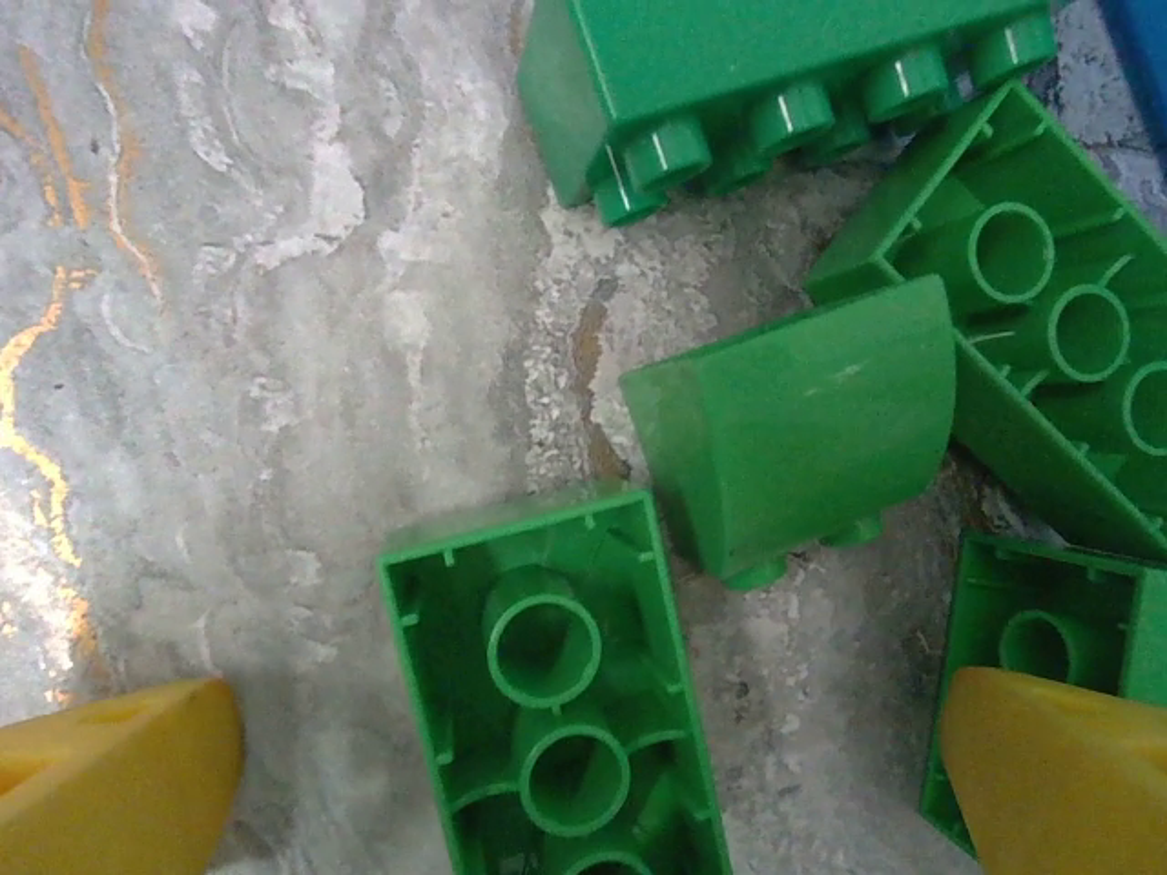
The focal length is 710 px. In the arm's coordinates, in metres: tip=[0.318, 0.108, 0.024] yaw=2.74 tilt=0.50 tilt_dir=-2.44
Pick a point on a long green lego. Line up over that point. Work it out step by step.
Long green lego: at (1040, 383)
Spot straight below the gripper: (594, 707)
Gap right in the picture ~ 0.062 m
Gap up in the picture ~ 0.043 m
Picture right, in the arm's axes = (cos(yaw), sin(yaw)) = (cos(2.74), sin(2.74)) = (-0.920, 0.391)
Picture up, in the arm's axes = (-sin(yaw), cos(yaw)) = (-0.391, -0.920)
Move = gap right * picture right + gap up * picture up = 0.062 * (-0.920, 0.391) + 0.043 * (-0.391, -0.920) = (-0.074, -0.015) m
Target = tip + move = (0.318, 0.108) + (-0.074, -0.015) = (0.244, 0.093) m
Length of the move = sqrt((-0.074)**2 + (-0.015)**2) = 0.076 m
Lined up before moving (within 0.02 m)? 0.076 >= 0.02, so no
